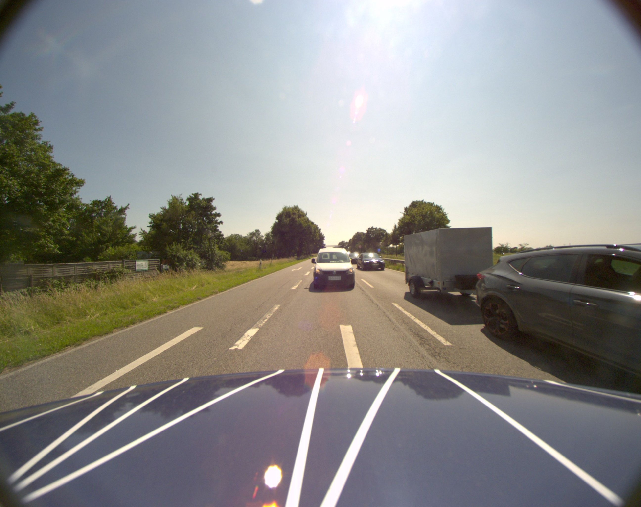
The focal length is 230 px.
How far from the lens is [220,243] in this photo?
3181 cm

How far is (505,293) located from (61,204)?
50.3 feet

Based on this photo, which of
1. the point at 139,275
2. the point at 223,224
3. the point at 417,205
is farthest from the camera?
the point at 417,205

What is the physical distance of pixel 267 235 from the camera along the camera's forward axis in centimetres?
7879

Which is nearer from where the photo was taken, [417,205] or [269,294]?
[269,294]

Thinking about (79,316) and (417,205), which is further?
(417,205)

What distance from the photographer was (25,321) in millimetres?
5355

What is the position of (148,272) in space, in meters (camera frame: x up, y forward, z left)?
(-1.32, 18.39, 14.13)

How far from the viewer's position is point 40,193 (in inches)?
391

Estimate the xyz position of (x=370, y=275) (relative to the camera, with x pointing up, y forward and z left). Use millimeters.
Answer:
(-1335, 15106, -3272)

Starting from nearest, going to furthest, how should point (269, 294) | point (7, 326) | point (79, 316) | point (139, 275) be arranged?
point (7, 326) < point (79, 316) < point (269, 294) < point (139, 275)

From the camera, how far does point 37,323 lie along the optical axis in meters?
5.58

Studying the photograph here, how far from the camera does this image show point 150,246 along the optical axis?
30.6 meters

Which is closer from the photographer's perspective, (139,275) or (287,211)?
(139,275)

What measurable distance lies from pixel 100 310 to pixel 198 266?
1914cm

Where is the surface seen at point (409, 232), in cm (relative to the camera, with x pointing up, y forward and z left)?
(509, 4821, -1888)

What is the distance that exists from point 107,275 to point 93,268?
105 centimetres

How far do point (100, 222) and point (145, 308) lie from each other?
90.4ft

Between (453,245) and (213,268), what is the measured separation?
90.2 ft

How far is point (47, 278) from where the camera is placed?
38.4ft

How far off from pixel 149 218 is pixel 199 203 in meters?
7.18

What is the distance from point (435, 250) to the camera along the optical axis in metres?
6.38

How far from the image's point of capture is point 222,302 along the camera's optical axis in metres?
8.00
